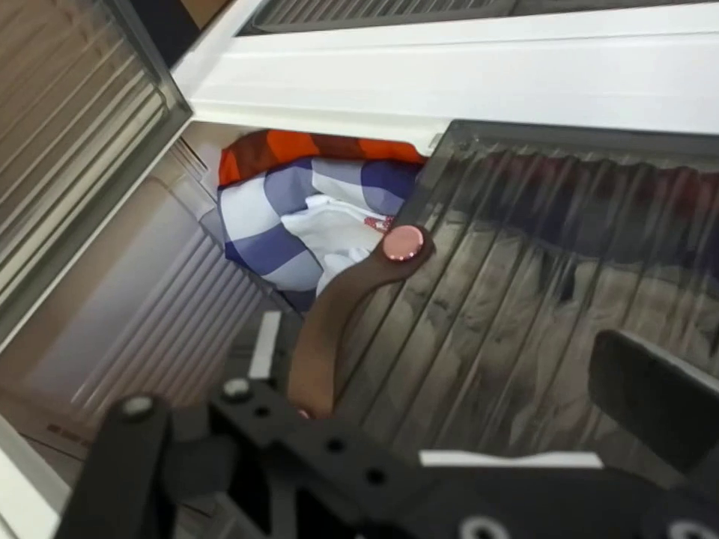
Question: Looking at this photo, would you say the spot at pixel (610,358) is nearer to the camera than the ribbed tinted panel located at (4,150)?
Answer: yes

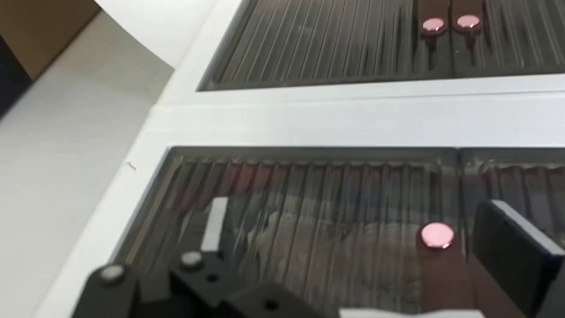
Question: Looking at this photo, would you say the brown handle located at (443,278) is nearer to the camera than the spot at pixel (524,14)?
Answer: yes

